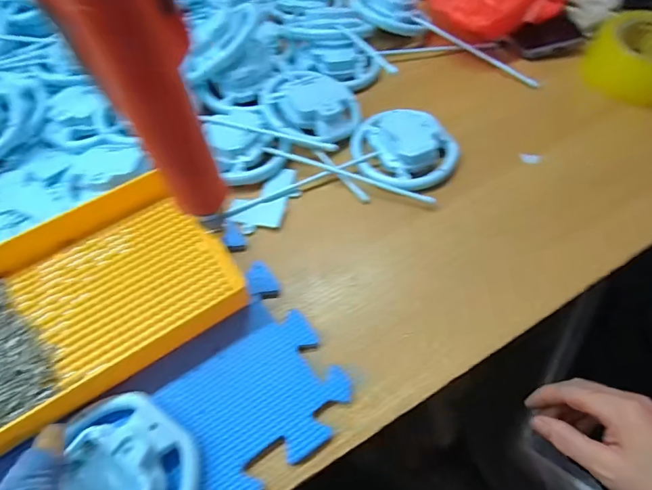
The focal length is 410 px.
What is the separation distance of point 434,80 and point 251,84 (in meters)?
0.22

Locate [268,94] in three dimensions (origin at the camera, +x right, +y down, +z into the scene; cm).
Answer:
(-6.1, -15.8, 42.6)

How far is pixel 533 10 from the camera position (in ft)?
1.57

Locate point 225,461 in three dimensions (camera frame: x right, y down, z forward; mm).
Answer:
(-67, 144, 269)

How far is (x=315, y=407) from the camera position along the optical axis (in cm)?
28.6

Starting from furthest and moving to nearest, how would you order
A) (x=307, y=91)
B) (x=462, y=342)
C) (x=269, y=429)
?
1. (x=307, y=91)
2. (x=462, y=342)
3. (x=269, y=429)

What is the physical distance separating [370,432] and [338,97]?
1.072ft

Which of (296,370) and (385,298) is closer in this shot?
(296,370)

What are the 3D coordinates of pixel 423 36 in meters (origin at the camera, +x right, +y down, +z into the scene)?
(0.126, -0.270, 0.527)

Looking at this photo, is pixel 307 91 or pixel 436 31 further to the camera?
pixel 436 31

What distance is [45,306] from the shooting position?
325 millimetres

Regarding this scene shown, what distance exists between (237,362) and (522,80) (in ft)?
1.49

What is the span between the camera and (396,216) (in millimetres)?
383

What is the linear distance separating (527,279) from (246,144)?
11.41 inches

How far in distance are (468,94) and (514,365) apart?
0.47 metres

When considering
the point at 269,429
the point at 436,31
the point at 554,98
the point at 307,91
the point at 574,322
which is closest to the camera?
the point at 269,429

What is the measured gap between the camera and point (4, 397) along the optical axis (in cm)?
27.4

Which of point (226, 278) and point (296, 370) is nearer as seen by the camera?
point (296, 370)

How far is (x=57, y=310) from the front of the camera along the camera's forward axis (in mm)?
323

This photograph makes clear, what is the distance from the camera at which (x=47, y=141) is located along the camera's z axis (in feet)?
1.46

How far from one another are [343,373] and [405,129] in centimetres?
24.2

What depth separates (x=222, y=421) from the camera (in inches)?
11.08

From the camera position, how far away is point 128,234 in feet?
1.18
